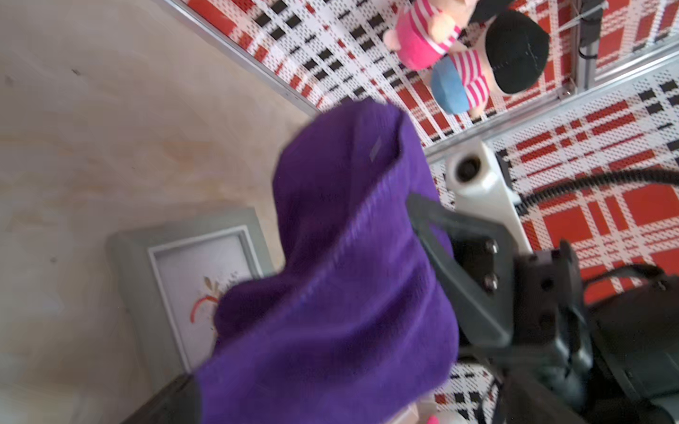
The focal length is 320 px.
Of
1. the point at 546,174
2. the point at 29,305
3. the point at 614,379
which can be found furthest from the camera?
the point at 546,174

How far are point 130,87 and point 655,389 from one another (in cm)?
44.2

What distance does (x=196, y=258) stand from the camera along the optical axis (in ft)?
1.028

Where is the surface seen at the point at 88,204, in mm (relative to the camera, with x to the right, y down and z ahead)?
(-196, -6, 252)

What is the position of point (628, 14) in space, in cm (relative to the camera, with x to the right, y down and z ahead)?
(48.8, -31.2, 51.8)

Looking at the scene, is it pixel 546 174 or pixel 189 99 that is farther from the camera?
pixel 546 174

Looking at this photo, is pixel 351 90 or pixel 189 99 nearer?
pixel 189 99

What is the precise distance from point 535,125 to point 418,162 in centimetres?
71.3

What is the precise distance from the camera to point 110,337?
239 mm

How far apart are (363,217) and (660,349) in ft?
0.536

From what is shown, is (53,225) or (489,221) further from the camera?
(53,225)

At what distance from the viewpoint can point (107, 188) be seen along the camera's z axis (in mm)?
268

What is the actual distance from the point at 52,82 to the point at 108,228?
0.388 ft

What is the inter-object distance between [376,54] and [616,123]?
51.9 centimetres

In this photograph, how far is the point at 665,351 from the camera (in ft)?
0.498

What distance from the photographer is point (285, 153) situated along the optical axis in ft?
0.541

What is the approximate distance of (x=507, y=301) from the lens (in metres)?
0.163

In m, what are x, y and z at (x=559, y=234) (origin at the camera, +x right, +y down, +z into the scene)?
(0.467, 0.044, 0.661)

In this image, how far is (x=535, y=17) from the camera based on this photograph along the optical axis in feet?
1.658

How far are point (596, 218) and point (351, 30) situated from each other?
59.1 centimetres

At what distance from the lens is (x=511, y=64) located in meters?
0.473

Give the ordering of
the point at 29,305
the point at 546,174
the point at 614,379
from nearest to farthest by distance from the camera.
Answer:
the point at 614,379 → the point at 29,305 → the point at 546,174

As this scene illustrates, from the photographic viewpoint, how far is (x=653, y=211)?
583mm
